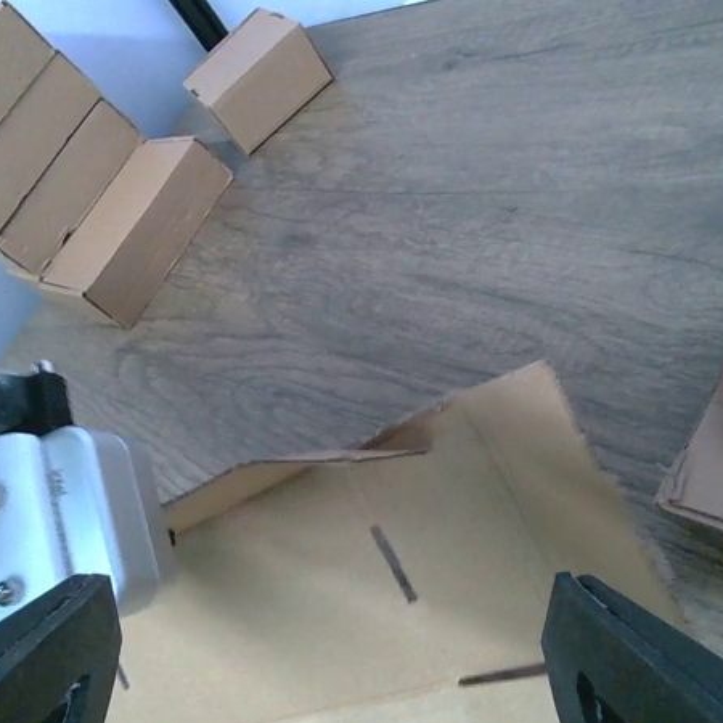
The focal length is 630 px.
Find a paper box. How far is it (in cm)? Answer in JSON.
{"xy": [105, 140], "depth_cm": 61.3}
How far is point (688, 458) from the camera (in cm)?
24.2
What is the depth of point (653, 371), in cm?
29.0
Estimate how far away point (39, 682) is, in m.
0.076
